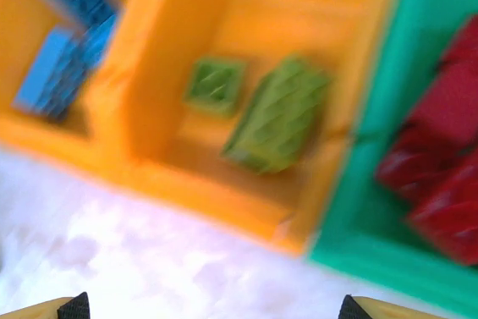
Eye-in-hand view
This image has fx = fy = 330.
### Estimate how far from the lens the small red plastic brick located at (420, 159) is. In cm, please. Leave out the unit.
18.1

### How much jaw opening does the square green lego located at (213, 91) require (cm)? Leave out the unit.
3.4

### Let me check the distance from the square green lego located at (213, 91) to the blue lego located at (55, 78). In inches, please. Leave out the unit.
4.8

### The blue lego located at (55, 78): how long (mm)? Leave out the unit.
62

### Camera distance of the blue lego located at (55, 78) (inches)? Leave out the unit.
9.6

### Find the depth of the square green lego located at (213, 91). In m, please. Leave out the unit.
0.218

